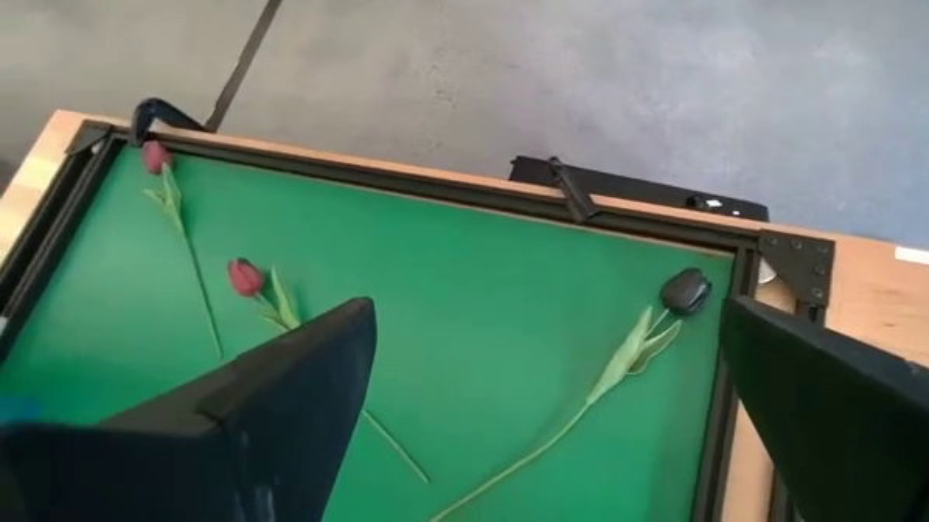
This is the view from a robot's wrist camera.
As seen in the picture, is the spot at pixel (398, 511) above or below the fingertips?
The spot at pixel (398, 511) appears below the fingertips in the picture.
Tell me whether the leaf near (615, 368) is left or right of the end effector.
right
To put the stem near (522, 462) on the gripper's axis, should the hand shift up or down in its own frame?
It's down in the gripper's frame.
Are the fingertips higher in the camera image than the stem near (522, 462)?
Yes.
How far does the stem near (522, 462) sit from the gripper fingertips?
Something like 38.9 centimeters.
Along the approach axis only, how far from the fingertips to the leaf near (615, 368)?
Around 28.2 centimeters forward.
